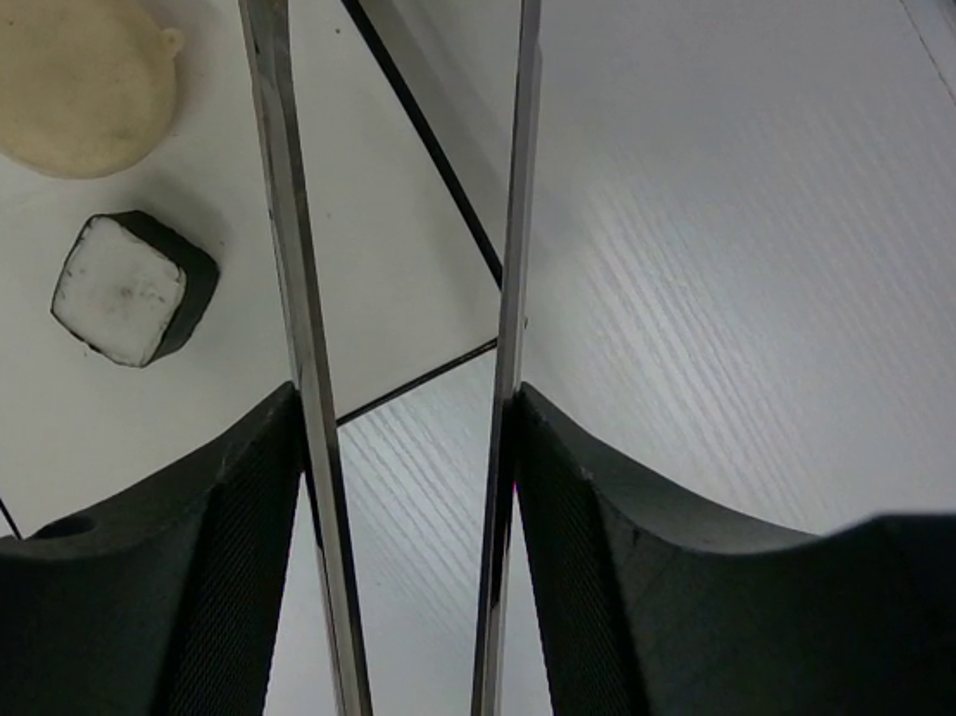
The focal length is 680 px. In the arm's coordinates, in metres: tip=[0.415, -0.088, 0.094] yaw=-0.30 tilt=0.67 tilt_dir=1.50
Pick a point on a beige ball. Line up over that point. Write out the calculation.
Beige ball: at (61, 64)
Where the gripper would land: (446, 318)
Gap right in the image ≈ -0.103 m
Gap up in the image ≈ 0.078 m
Image right, in the arm's axes = (cos(yaw), sin(yaw)) = (cos(-0.30), sin(-0.30)) = (0.955, -0.296)
Image up, in the arm's axes = (-sin(yaw), cos(yaw)) = (0.296, 0.955)
Move = gap right × image right + gap up × image up = -0.103 × (0.955, -0.296) + 0.078 × (0.296, 0.955) = (-0.075, 0.105) m
Target = tip + move = (0.415, -0.088) + (-0.075, 0.105) = (0.340, 0.017) m
Length of the move = √((-0.075)² + 0.105²) = 0.129 m
Lined up to begin with (within 0.02 m)? 0.129 ≥ 0.02, so no
